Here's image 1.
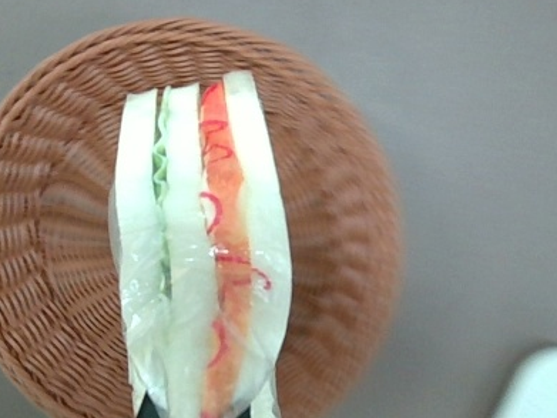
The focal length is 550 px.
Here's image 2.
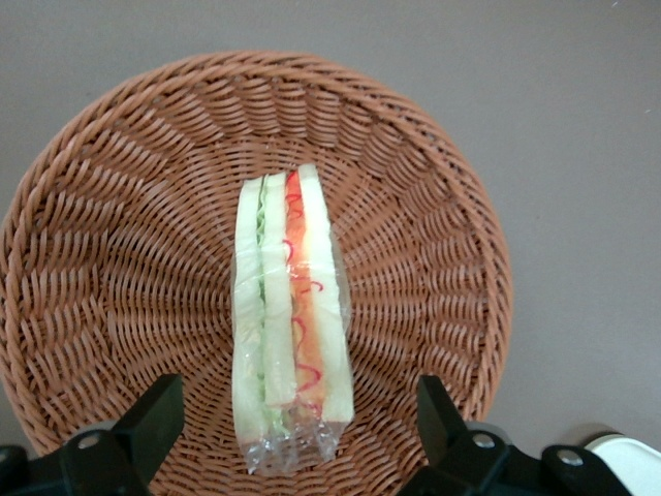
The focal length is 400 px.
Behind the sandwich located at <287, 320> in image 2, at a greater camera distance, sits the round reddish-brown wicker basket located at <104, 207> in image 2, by 7.5cm.
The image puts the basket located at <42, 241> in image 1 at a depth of 40.0cm.
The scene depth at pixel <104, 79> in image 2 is 26.0cm.
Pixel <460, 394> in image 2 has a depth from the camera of 24.4cm.
